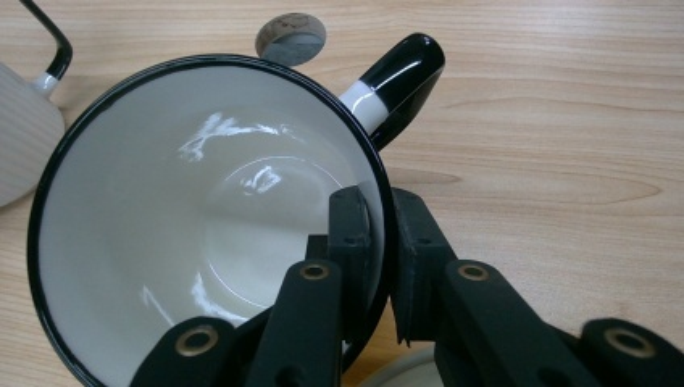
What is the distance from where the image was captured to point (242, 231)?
0.127 metres

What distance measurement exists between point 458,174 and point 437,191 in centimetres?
1.5

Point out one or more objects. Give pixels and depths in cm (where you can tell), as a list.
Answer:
- mug [200,200]: 12.2 cm
- handle [404,76]

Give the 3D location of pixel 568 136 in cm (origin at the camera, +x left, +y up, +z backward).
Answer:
(-12.6, 3.2, -19.2)

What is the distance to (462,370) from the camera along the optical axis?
0.064m

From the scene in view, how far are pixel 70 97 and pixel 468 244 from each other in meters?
0.275

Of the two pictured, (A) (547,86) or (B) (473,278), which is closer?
(B) (473,278)

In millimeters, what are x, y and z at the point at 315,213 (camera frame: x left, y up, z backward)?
(9, -7, -123)

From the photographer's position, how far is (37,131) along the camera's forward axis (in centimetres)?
20.4

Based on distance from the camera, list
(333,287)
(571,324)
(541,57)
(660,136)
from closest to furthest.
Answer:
(333,287) → (571,324) → (660,136) → (541,57)

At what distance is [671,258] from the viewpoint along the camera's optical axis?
0.536 feet

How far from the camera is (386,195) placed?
8.8 cm

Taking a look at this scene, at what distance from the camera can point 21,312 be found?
18.6 cm

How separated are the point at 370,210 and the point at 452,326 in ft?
0.121

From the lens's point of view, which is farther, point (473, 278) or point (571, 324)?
point (571, 324)

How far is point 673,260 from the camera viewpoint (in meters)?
0.163

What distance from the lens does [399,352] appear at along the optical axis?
0.523 ft
